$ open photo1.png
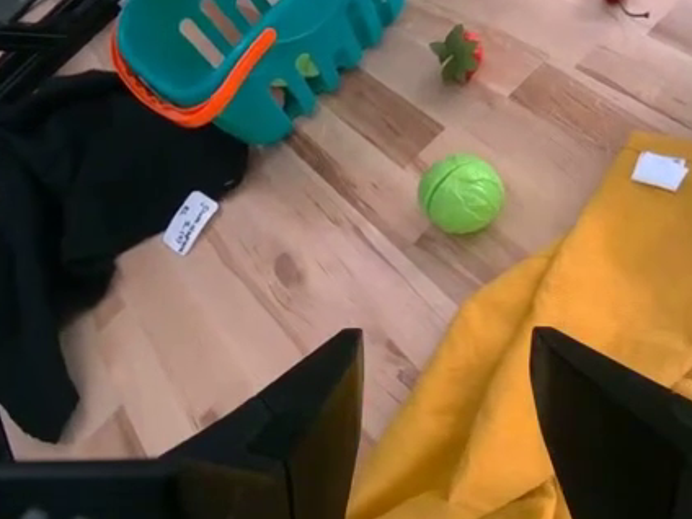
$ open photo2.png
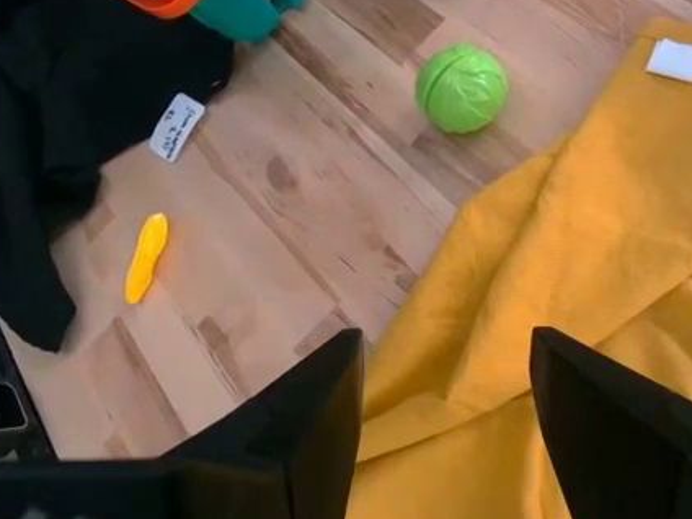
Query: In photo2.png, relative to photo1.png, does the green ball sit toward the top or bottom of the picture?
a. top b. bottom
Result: a.
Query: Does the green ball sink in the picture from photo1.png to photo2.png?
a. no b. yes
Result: a.
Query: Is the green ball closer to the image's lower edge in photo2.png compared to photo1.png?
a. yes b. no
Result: b.
